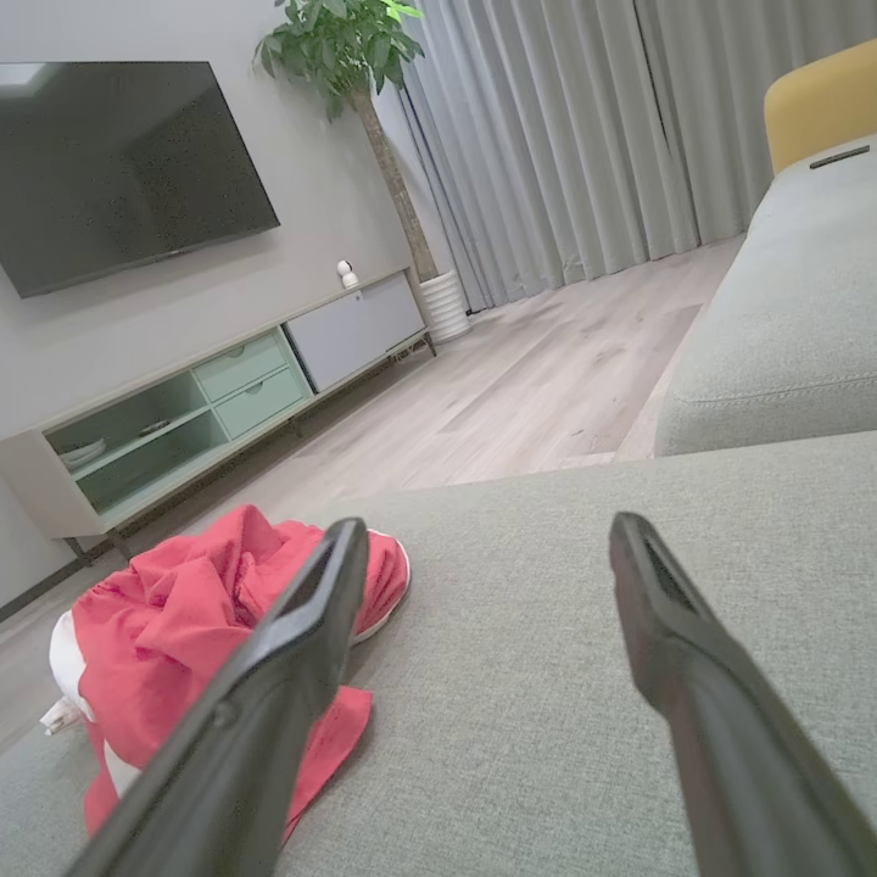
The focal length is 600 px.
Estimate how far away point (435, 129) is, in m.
3.761
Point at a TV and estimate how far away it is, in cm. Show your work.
Position in the image: (93, 150)
Endpoints: (61, 64), (121, 270)
Apparent span = √((121 − 61)² + (270 − 64)²) = 215 px
True span ≈ 73.6 cm
Depth = focal length × true span ÷ apparent span = 600 × 73.6 ÷ 215 = 205.4 cm
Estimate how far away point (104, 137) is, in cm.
216.2
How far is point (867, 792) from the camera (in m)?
0.178
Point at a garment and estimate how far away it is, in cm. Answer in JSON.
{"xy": [157, 625], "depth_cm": 29.6}
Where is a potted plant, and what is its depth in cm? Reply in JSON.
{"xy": [341, 46], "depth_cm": 291.2}
